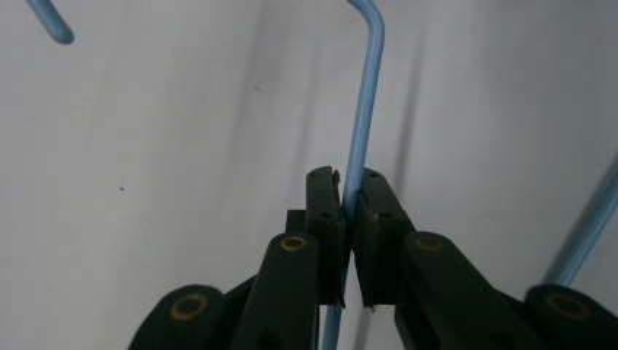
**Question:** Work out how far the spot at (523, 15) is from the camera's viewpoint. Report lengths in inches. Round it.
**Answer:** 5 in.

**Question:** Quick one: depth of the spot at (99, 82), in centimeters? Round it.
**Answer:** 18 cm.

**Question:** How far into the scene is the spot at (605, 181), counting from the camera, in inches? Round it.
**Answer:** 4 in.

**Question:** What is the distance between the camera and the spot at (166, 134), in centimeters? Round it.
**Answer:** 16 cm.

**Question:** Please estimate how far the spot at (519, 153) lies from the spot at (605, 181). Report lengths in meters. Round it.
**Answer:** 0.03 m.

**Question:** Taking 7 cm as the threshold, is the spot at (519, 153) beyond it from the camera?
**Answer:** Yes.

